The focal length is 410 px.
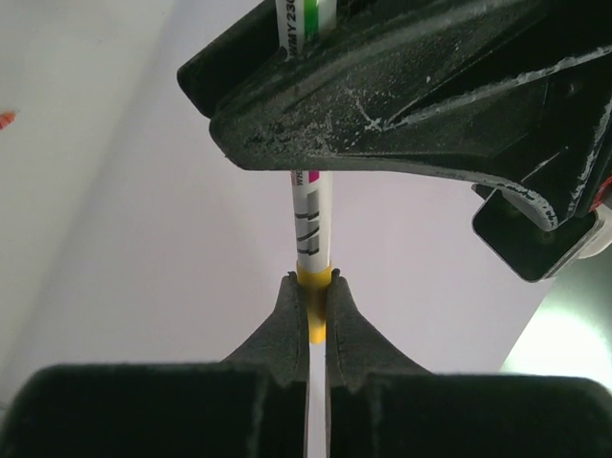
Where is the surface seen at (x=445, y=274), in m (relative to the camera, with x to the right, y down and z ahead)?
(0.287, 0.094, 0.835)

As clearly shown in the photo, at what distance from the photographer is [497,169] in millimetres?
99

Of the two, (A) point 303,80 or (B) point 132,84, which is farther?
(B) point 132,84

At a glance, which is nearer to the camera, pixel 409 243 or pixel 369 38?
pixel 369 38

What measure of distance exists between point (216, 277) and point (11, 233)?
35.4 cm

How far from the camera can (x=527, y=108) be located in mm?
88

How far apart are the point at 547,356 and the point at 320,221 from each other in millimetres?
1247

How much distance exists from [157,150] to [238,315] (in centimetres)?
35.7

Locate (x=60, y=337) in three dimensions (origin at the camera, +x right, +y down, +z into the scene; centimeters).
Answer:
(-48.2, 21.3, 82.7)

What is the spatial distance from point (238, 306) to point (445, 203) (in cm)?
46.4

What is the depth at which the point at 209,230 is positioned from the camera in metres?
0.806

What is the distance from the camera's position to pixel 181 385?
3.3 centimetres

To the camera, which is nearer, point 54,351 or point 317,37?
point 317,37

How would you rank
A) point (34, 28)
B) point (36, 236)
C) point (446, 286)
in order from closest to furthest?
1. point (34, 28)
2. point (36, 236)
3. point (446, 286)

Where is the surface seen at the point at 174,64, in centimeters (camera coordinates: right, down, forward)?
(-22.9, -28.8, 72.9)

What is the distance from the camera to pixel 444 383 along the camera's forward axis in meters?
0.033

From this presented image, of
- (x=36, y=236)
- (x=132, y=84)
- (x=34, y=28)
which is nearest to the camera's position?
(x=34, y=28)

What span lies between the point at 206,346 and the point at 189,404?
882 millimetres

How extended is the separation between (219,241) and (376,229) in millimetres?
307

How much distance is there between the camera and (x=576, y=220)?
15.4cm

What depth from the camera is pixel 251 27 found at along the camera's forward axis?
7.3 centimetres

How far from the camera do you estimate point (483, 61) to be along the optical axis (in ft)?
0.238

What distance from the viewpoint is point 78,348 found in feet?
2.742
